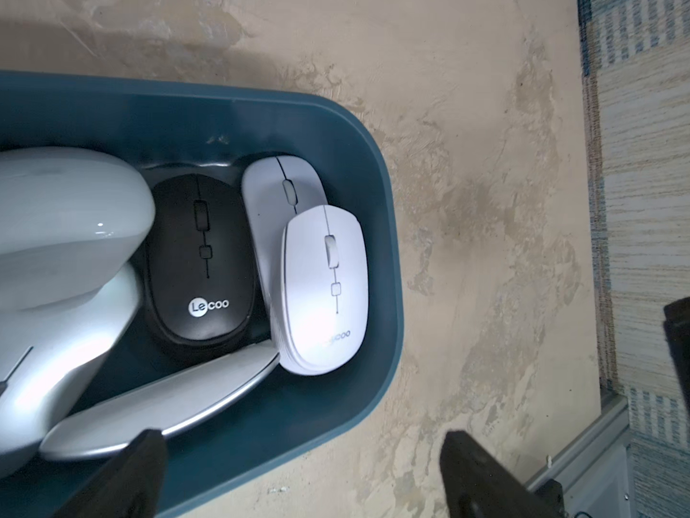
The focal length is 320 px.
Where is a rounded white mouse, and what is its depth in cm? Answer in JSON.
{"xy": [320, 302], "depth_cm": 18.1}
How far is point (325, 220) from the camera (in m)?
0.19
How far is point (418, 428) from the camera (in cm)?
28.5
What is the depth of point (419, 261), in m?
0.28
